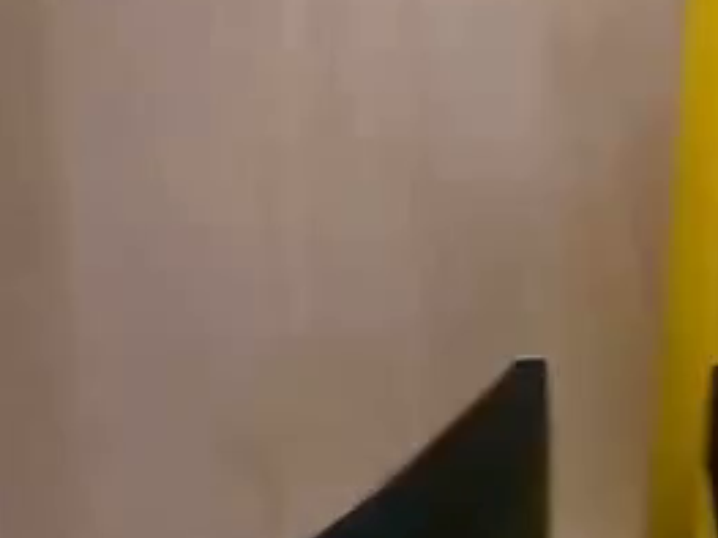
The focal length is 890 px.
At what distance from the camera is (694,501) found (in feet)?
0.29

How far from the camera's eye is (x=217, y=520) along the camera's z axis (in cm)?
15.2

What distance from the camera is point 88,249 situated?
6.13 inches

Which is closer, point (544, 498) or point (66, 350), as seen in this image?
point (544, 498)

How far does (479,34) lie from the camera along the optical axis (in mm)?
141

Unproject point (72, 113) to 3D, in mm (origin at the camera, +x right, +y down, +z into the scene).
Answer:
(-45, -25, 156)

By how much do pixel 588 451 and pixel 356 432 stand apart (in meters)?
0.04

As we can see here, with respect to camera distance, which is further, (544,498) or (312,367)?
(312,367)

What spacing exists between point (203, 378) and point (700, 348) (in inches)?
3.42

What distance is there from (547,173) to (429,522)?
3.33 inches

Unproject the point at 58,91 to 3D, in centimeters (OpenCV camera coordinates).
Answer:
(-4.7, -2.9, 15.6)

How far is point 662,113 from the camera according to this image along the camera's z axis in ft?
0.45

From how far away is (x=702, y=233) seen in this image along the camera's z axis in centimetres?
9.0

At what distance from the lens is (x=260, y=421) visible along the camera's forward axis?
5.91 inches

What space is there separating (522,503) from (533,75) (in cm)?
8.5

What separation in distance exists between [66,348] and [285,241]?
0.04m

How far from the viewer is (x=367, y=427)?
0.15m

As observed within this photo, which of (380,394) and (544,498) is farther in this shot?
(380,394)

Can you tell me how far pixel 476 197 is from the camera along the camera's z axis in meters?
0.14

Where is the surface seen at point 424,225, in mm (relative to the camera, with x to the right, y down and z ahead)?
(11, -7, 144)
